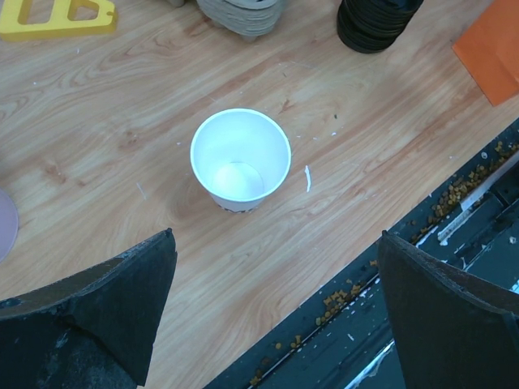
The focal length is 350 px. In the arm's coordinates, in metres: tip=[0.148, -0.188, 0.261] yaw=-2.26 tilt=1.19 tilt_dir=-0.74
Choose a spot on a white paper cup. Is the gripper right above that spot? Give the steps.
White paper cup: at (241, 154)
Where the gripper would land: (246, 278)
Gap right in the picture: about -0.013 m
Gap up in the picture: about 0.135 m
Picture right, in the arm's axes = (cos(yaw), sin(yaw)) = (cos(-2.26), sin(-2.26)) = (-0.636, -0.772)
Picture up, in the arm's axes = (-sin(yaw), cos(yaw)) = (0.772, -0.636)
Move = gap right * picture right + gap up * picture up = -0.013 * (-0.636, -0.772) + 0.135 * (0.772, -0.636) = (0.112, -0.076) m
Target = tip + move = (0.148, -0.188) + (0.112, -0.076) = (0.260, -0.264) m
Length of the move = sqrt(0.112^2 + (-0.076)^2) = 0.135 m
Lined up (within 0.02 m)? 0.135 >= 0.02, so no
